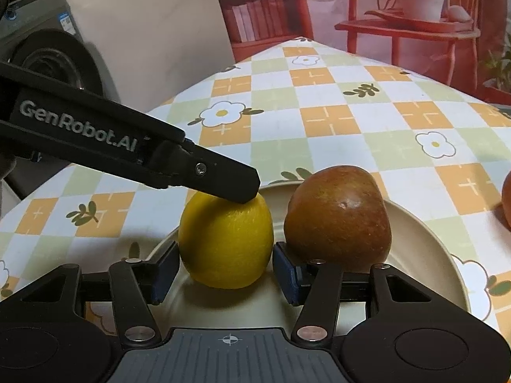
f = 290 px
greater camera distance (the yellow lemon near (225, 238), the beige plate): beige plate
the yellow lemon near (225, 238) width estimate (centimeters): 5
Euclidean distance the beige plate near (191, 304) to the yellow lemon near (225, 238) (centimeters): 7
